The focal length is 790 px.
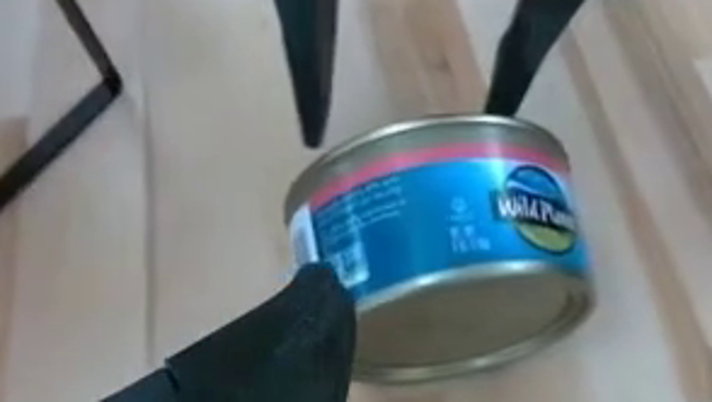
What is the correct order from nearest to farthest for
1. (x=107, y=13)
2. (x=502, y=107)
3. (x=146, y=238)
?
1. (x=502, y=107)
2. (x=146, y=238)
3. (x=107, y=13)

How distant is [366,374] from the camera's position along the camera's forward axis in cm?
22.2

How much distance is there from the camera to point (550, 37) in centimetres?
22.5

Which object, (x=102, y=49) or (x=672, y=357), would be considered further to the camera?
(x=102, y=49)

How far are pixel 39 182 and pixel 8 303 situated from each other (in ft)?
0.160

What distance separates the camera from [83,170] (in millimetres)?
310

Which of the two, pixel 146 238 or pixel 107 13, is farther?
pixel 107 13

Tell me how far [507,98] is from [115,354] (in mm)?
148

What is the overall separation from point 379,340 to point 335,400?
0.108 meters

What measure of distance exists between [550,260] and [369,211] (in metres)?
0.045

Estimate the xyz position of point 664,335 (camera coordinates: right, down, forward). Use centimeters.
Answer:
(10.0, 4.4, 24.3)

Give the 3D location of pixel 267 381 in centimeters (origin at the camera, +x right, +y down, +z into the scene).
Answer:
(-0.8, 1.7, 7.8)

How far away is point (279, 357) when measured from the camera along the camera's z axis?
3.18 inches

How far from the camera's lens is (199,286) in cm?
27.6

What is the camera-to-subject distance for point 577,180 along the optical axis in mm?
280

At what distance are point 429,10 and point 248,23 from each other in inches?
3.05

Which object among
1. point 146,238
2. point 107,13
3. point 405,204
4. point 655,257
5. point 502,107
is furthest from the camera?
point 107,13

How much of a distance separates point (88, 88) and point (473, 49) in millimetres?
155

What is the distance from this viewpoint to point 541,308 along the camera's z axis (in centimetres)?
20.5

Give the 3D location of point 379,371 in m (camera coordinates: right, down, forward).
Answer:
(0.007, 0.047, 0.223)

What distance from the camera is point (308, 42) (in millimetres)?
238

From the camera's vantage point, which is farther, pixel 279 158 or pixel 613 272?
pixel 279 158

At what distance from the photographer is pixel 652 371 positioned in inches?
9.33
